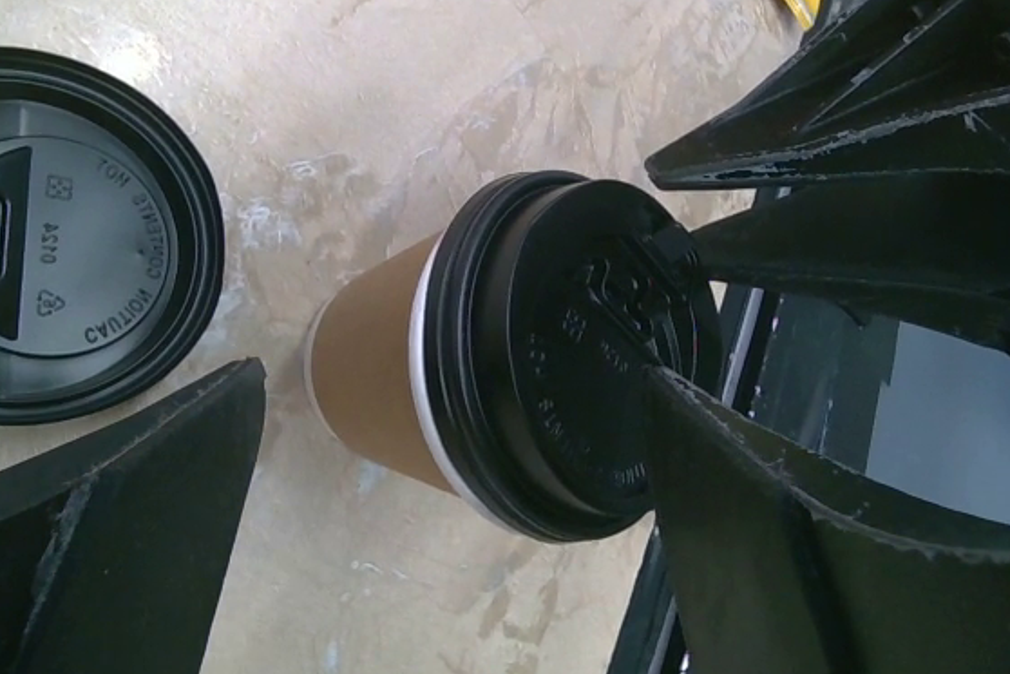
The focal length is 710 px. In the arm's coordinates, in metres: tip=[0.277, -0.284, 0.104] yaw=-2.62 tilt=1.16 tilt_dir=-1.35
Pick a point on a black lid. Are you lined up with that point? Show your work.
Black lid: at (60, 214)
Spot straight below the gripper: (448, 381)
Offset right in the picture ≈ -0.070 m
Offset up in the picture ≈ 0.045 m
Picture right, in the arm's axes = (cos(yaw), sin(yaw)) = (cos(-2.62), sin(-2.62)) = (-0.867, -0.498)
Picture up, in the arm's axes = (-sin(yaw), cos(yaw)) = (0.498, -0.867)
Move = offset right · picture right + offset up · picture up = -0.070 · (-0.867, -0.498) + 0.045 · (0.498, -0.867) = (0.083, -0.004) m
New position = tip + move = (0.277, -0.284) + (0.083, -0.004) = (0.360, -0.288) m
Distance to move = √(0.083² + (-0.004)²) = 0.083 m
Lined up (within 0.02 m)? 0.083 ≥ 0.02, so no
